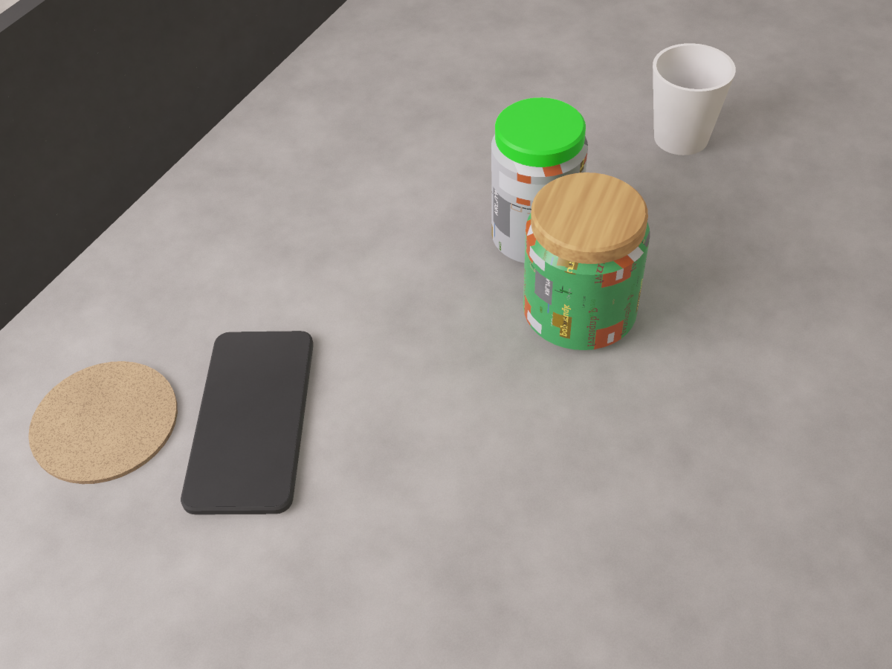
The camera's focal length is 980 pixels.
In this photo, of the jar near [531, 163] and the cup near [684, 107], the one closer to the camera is the jar.
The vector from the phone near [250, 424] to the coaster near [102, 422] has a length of 0.108 m.
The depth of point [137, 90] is 0.949 m.
